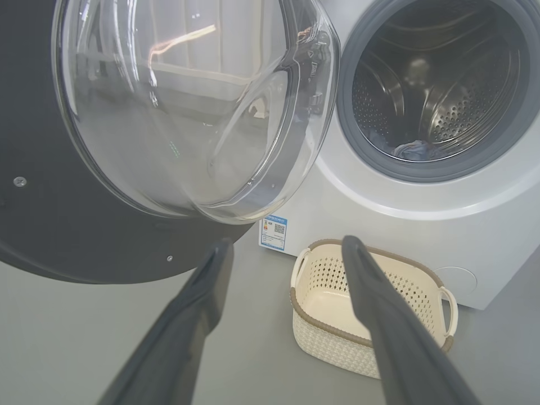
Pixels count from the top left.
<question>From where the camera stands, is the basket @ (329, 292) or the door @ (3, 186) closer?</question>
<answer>The door.</answer>
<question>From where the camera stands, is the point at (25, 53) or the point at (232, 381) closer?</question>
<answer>The point at (25, 53).</answer>
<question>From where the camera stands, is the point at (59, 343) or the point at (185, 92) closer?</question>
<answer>The point at (185, 92).</answer>
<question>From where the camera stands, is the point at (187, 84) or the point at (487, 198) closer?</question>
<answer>The point at (187, 84).</answer>
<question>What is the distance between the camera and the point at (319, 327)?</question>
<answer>Around 413 mm.</answer>
